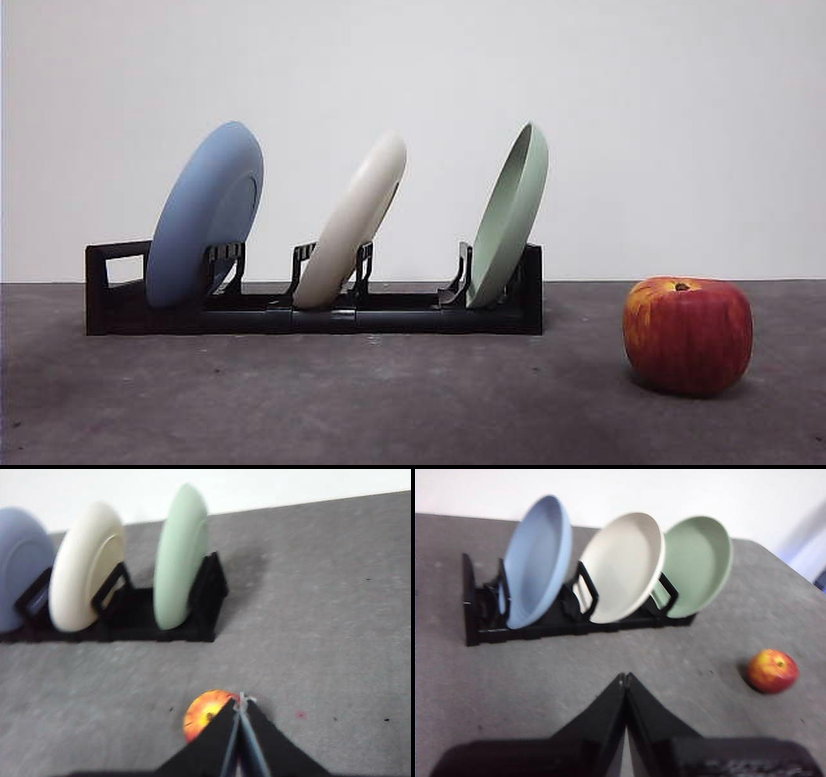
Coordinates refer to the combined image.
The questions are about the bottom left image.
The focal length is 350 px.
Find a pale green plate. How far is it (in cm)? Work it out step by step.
Pixel: (179, 554)
Opposite edges: (167, 629), (194, 487)
Apparent size = √((194 - 167)² + (629 - 487)²) = 145 px
True size ≈ 17.9 cm
Depth = focal length × true size / apparent size = 350 × 17.9 / 145 = 43.2 cm
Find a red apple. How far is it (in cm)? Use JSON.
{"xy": [203, 714], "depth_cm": 34.7}
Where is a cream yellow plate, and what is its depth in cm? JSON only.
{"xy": [84, 566], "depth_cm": 44.4}
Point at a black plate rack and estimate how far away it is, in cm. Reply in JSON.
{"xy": [190, 620], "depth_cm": 50.1}
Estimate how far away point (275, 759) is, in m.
0.09
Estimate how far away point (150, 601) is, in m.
0.59
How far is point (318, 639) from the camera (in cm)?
47.0
